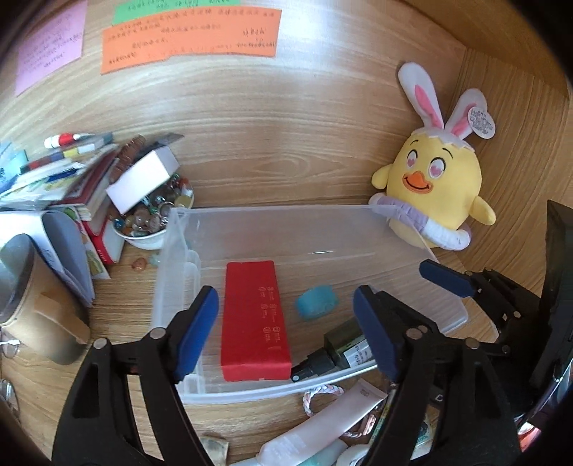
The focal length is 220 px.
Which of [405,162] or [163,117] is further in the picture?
[405,162]

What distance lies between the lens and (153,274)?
21.8 centimetres

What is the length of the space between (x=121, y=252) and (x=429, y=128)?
18.10 inches

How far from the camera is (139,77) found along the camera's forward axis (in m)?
0.159

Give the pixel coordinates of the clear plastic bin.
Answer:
[272,229]

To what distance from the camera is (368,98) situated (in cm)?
25.2

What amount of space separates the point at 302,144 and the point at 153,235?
0.726 ft

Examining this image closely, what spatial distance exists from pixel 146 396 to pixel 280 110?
0.288 m

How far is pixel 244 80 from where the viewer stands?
8.12 inches

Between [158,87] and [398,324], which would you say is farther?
[158,87]

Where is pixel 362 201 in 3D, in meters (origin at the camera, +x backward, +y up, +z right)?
(-0.390, 0.057, 0.142)

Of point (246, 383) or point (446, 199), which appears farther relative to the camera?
point (446, 199)

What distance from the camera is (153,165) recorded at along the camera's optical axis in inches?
7.08

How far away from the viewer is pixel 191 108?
0.695ft

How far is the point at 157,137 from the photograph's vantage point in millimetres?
220

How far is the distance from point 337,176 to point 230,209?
0.207 meters

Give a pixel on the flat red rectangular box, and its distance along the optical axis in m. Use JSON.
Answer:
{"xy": [254, 319], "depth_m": 0.181}

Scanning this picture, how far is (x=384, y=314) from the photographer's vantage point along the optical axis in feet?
0.274

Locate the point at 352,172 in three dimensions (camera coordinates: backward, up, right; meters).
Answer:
(-0.343, 0.099, 0.109)
